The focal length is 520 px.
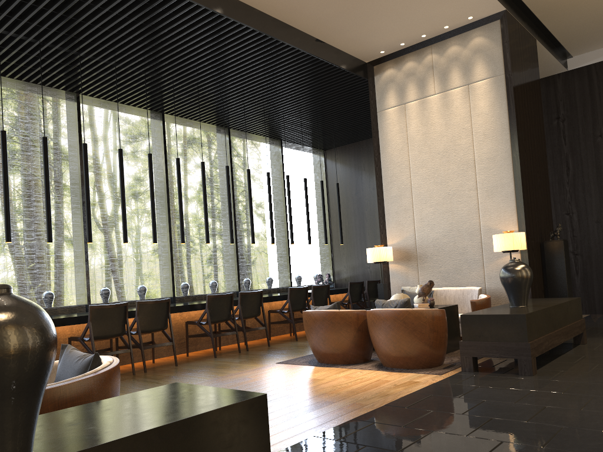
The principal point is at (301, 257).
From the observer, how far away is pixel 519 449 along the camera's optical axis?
2655 millimetres

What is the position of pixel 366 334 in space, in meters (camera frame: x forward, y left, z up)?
(5.53, -0.69, -0.82)

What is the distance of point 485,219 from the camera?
6.86 meters

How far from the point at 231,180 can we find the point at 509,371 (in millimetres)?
6762

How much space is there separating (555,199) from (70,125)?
8029mm

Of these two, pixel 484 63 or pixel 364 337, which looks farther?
pixel 484 63

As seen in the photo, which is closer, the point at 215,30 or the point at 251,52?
the point at 215,30

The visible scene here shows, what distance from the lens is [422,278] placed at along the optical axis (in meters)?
7.47

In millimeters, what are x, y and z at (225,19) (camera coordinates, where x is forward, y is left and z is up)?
(5978, 875, 2728)

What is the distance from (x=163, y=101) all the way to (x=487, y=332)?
6.24 metres

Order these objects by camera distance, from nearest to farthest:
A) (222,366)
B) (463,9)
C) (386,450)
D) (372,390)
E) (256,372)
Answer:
1. (386,450)
2. (372,390)
3. (256,372)
4. (222,366)
5. (463,9)

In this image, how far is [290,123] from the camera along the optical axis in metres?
10.0

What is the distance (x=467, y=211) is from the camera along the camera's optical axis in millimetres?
7026

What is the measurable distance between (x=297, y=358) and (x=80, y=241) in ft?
12.6

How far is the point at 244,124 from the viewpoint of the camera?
32.7 ft

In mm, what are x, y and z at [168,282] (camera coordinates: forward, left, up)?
(8855, 2256, -441)

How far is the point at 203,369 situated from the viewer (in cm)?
589

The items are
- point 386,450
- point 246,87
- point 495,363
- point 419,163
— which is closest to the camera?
point 386,450

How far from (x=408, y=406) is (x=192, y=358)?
3.90 meters

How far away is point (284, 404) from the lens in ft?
13.1

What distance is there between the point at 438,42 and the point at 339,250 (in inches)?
226

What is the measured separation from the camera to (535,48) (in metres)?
7.52

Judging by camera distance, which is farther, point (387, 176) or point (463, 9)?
point (387, 176)
